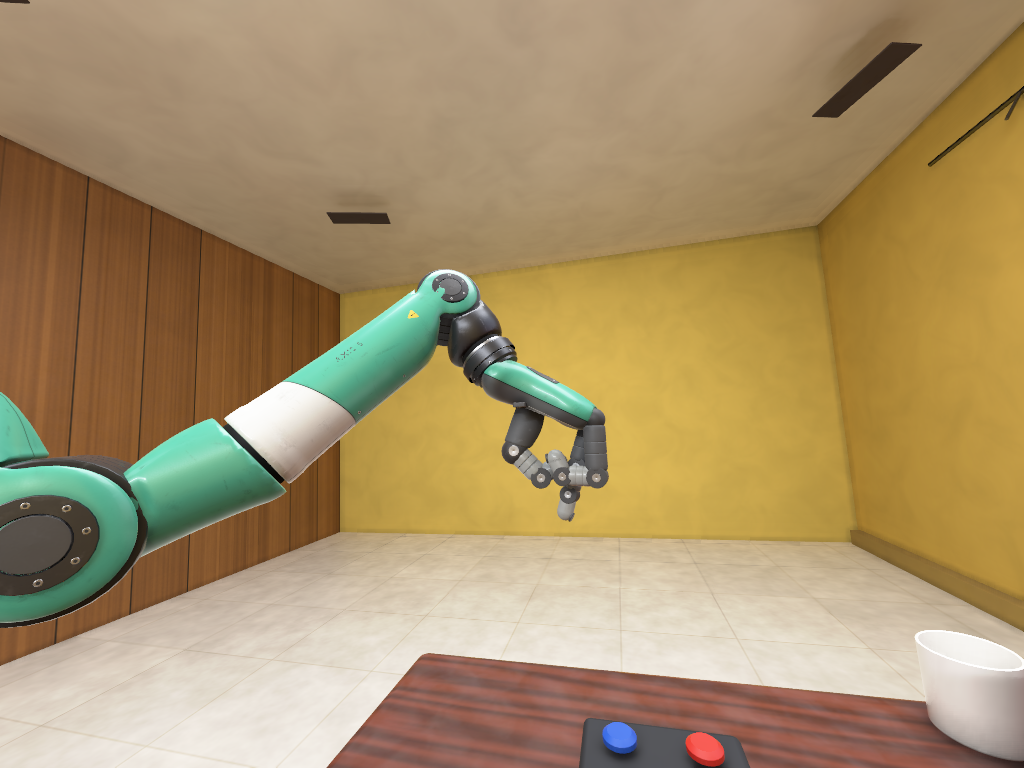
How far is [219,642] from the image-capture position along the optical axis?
7.763 feet

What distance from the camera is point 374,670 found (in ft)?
6.61

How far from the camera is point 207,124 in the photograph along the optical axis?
2356 millimetres

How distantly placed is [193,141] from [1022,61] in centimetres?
447.0

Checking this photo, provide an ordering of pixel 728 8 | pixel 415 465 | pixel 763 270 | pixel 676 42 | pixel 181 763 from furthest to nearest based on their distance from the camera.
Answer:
pixel 415 465 > pixel 763 270 > pixel 676 42 > pixel 728 8 > pixel 181 763

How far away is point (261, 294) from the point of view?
4.07 meters

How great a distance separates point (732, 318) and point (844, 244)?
1.03 meters

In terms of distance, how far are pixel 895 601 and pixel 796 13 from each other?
3.28m

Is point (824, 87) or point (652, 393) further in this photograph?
point (652, 393)

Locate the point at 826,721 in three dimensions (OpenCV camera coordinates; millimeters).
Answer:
(396, 425, 510)

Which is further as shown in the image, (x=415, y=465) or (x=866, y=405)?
(x=415, y=465)

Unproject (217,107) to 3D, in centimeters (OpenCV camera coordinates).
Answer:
(-162.8, -152.9, 224.0)

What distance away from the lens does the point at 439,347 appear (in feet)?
15.90

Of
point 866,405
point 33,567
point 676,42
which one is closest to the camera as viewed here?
point 33,567

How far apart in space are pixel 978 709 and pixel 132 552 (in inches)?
33.13

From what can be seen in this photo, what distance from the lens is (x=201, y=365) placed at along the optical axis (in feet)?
11.24

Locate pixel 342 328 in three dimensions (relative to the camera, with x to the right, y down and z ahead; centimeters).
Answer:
(-218.1, -71.4, 521.3)

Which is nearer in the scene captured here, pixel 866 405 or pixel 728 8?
pixel 728 8

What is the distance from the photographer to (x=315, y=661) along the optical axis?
83.42 inches

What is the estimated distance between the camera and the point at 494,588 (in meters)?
2.98

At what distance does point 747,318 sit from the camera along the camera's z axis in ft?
13.26

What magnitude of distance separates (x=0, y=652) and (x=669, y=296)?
544.9cm

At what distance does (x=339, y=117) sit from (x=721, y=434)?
4041 mm
